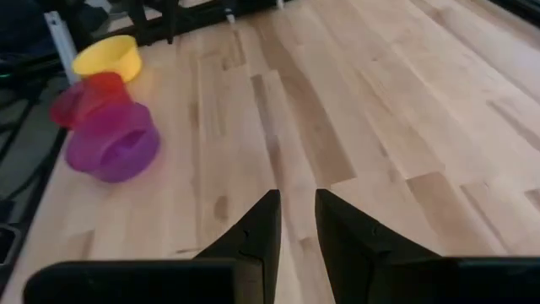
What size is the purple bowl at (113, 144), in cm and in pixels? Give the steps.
Physical span ≈ 11.7 cm
Edge pixels: (68, 164), (155, 126)
Apparent span = √((155 - 68)² + (164 - 126)²) = 95 px
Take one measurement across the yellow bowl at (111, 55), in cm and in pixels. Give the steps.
Physical span ≈ 12.1 cm
Edge pixels: (75, 59), (140, 59)
Apparent span = 140 - 75 = 65 px
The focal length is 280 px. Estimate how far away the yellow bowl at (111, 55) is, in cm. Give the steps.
Distance = focal length × physical span / apparent span = 280 × 12.1 / 65 = 52.1 cm
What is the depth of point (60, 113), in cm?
43.3
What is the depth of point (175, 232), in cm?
30.5
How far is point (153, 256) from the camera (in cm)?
29.2
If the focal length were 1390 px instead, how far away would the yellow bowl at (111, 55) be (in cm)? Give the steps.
Distance = focal length × physical span / apparent span = 1390 × 12.1 / 65 = 258.8 cm
